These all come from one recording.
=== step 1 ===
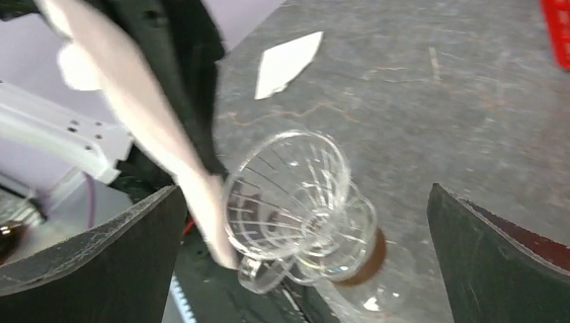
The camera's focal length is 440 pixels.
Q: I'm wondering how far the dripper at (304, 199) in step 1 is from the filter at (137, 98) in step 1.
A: about 20.7 cm
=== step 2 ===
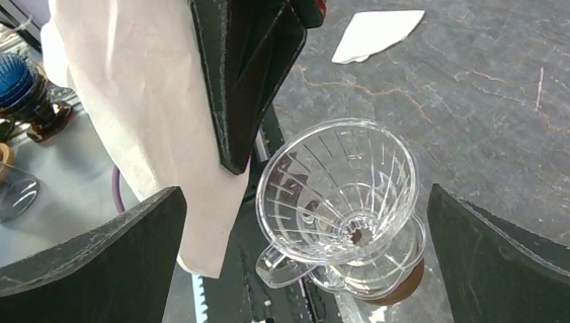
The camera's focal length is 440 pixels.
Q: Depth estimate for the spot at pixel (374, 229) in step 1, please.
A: about 35.9 cm
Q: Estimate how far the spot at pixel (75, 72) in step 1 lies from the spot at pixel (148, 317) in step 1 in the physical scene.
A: about 10.1 cm
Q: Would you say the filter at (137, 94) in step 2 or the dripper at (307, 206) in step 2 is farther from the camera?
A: the dripper
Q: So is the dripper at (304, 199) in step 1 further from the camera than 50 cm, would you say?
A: no
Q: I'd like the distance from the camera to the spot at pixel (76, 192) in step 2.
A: about 71.6 cm
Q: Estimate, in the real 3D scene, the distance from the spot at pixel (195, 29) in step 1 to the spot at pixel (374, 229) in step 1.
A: about 21.1 cm
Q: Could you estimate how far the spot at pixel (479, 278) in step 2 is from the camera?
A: about 10.5 cm
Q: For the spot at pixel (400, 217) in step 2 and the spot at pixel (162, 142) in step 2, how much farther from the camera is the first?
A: about 9.2 cm
